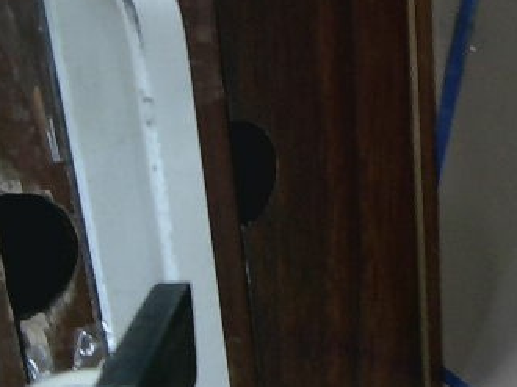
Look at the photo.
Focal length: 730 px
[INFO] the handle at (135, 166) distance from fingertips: 97 millimeters.
